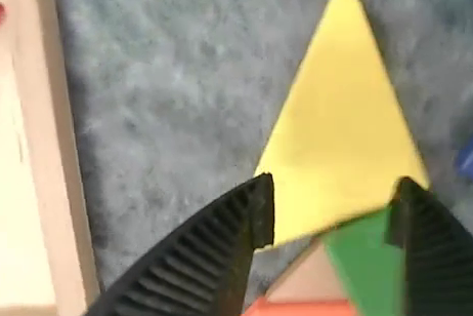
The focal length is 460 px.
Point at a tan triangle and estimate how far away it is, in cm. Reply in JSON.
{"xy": [309, 280], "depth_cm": 14.7}
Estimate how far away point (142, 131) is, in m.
0.144
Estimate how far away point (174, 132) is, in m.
0.143
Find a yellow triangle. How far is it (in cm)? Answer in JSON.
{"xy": [339, 148], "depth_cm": 13.9}
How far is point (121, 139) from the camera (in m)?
0.144
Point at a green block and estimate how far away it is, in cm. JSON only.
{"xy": [367, 265], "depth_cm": 14.1}
